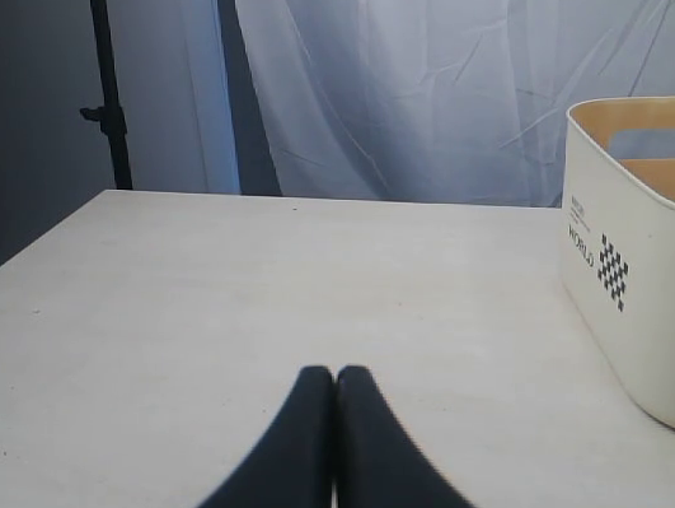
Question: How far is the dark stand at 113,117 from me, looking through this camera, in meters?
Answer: Approx. 0.812 m.

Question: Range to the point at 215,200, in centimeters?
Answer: Approx. 72.0 cm.

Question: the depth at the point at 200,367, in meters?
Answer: Approx. 0.453 m.

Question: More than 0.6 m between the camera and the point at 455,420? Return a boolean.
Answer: False

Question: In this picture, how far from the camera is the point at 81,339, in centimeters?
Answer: Approx. 48.7 cm.

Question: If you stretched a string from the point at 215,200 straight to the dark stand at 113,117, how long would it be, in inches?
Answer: Approx. 8.3 in.

